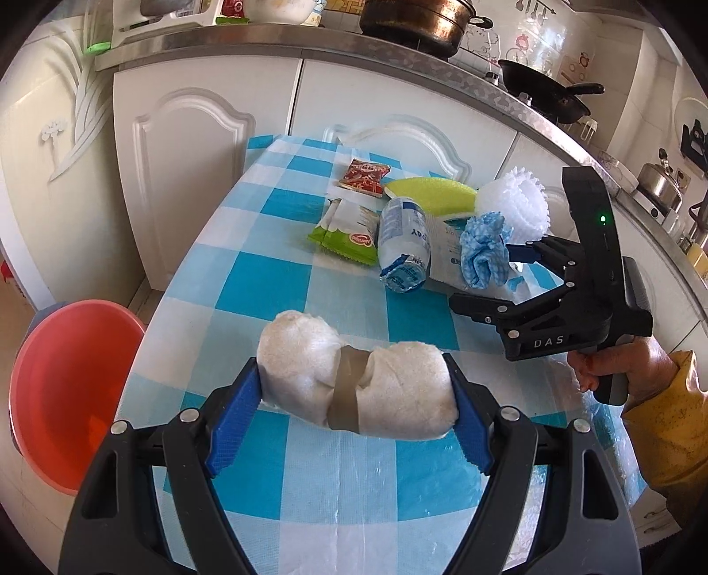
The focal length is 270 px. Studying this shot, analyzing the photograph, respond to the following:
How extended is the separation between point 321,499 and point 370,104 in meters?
0.488

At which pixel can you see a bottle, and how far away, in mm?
(400, 240), 193 mm

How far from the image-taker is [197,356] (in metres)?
0.129

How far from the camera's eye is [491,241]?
0.171 meters

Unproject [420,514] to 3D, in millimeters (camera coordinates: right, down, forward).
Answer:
(36, 115, 100)

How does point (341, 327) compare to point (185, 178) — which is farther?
point (185, 178)

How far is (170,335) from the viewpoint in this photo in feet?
0.429

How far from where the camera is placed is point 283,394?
99 mm

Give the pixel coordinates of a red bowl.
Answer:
(66, 389)

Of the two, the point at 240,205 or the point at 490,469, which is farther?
the point at 240,205

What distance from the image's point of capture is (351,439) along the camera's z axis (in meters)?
0.123

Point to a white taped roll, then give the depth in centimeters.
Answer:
(354,385), 9.6 centimeters

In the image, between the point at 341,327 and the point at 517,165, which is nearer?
the point at 341,327

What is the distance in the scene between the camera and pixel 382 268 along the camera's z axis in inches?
7.58

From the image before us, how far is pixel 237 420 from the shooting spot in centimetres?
7.8

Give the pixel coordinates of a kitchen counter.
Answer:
(325, 46)

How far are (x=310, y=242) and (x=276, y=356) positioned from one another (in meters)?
0.134

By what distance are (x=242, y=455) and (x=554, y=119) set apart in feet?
2.936

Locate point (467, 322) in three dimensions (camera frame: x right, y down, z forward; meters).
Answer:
(0.095, 0.027, 0.204)

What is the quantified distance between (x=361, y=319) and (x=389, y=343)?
24 millimetres

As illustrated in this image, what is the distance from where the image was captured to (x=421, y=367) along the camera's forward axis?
0.095 m
